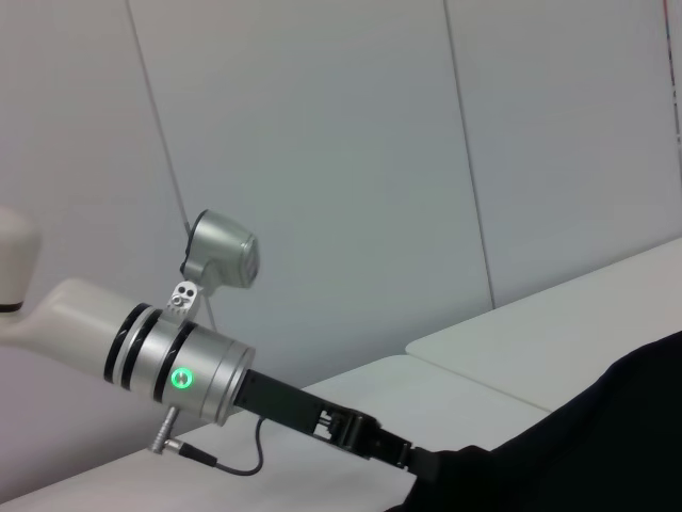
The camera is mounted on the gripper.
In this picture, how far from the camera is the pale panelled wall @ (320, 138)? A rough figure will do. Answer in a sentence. The distance between the lens and the pale panelled wall @ (320, 138) is 83 cm.
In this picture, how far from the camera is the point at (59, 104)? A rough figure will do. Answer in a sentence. The distance between the lens and the point at (59, 104) is 71 cm.
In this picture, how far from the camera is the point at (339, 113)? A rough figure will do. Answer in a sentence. The distance between the lens and the point at (339, 113) is 84 cm.
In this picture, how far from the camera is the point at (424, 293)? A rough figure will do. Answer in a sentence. The distance between the lens and the point at (424, 293) is 92 cm.
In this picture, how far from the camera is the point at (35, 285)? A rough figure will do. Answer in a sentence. The distance between the lens and the point at (35, 285) is 73 cm.
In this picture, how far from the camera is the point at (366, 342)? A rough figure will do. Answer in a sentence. The distance between the lens and the point at (366, 342) is 90 cm.
